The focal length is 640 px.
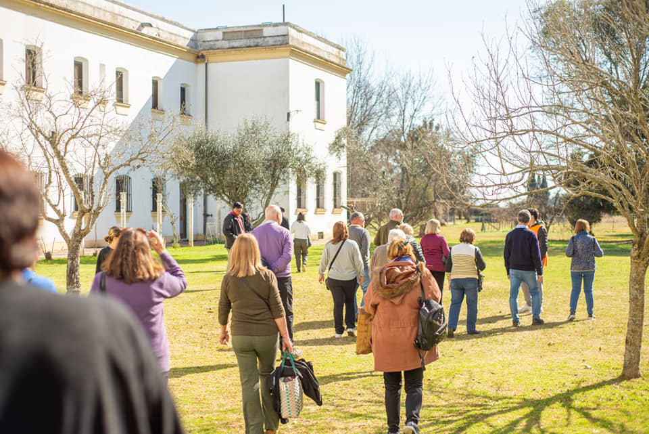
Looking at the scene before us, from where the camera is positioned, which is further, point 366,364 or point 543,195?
point 543,195

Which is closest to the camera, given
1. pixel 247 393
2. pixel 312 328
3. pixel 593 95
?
pixel 247 393

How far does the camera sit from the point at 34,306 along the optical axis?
1.41 m

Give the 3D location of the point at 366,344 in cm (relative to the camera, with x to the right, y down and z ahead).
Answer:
(43, 132, 657)

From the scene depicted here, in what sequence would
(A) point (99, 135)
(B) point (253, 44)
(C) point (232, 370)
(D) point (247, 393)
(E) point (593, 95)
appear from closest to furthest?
(D) point (247, 393) < (E) point (593, 95) < (C) point (232, 370) < (A) point (99, 135) < (B) point (253, 44)

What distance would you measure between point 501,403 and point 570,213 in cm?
3355

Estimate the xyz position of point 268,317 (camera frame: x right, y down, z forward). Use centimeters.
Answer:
(-54, 97, 614)

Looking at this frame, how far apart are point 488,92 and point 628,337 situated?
3525 millimetres

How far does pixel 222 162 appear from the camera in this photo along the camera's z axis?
85.0 ft

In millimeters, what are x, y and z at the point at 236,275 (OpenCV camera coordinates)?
(-846, 557, 6121)

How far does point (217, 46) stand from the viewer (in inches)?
1391

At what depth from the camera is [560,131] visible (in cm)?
826

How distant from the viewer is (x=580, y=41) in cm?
793

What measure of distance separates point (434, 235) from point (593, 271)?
347 cm

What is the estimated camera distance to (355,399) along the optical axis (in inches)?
297

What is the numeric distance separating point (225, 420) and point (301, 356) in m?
2.94

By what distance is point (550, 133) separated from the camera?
24.1ft

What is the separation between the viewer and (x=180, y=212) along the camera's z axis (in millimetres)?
34688

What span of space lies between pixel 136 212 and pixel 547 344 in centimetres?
2443

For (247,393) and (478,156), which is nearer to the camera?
(247,393)

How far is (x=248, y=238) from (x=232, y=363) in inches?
158

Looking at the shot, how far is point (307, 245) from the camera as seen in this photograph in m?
20.8
